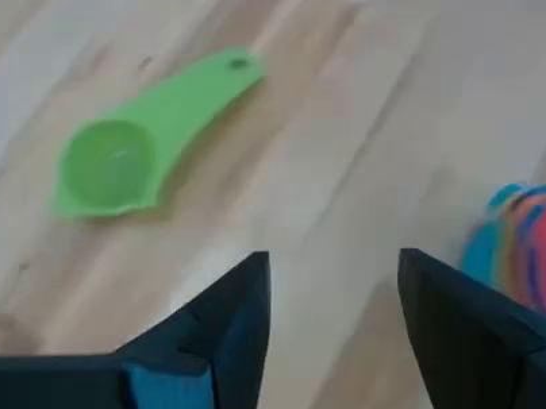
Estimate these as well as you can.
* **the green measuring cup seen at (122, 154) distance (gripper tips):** 0.16 meters.
